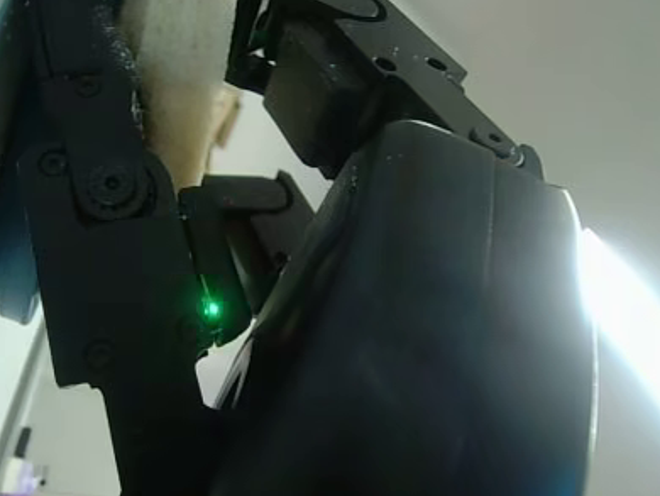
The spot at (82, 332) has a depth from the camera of 6.8 cm.
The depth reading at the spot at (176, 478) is 6.8 cm.
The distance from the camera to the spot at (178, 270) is 7.3 cm.
